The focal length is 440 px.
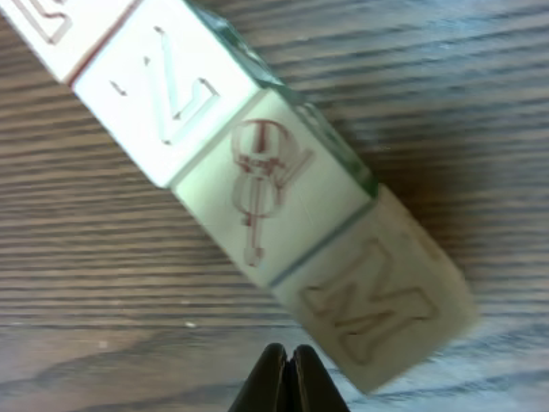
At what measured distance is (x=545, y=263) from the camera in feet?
0.344

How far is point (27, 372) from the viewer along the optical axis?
0.154 meters

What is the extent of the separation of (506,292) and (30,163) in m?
0.142

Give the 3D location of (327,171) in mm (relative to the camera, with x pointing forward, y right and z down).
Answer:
(84, 10, -7)

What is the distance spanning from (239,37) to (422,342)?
0.276 feet

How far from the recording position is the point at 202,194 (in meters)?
0.091

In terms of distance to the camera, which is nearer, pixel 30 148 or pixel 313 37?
pixel 313 37

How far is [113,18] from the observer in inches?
3.52

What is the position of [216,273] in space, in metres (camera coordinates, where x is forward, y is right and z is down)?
(0.128, -0.017, 0.019)

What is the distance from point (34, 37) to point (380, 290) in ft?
0.295

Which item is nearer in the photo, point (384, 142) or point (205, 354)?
point (384, 142)

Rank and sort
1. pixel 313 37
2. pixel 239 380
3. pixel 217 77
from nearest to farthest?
1. pixel 217 77
2. pixel 313 37
3. pixel 239 380

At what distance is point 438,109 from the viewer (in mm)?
105

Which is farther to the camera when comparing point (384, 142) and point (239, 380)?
point (239, 380)

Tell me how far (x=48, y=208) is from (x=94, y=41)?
68mm

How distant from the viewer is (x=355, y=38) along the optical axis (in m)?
0.107

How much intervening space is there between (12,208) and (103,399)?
0.228 ft

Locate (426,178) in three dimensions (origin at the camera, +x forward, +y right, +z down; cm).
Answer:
(10.9, 3.8, -0.7)

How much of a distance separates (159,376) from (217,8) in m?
0.111

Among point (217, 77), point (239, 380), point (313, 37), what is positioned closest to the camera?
point (217, 77)

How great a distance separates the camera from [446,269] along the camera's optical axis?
0.087m

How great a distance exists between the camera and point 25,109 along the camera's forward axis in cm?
13.5

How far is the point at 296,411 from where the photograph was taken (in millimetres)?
70
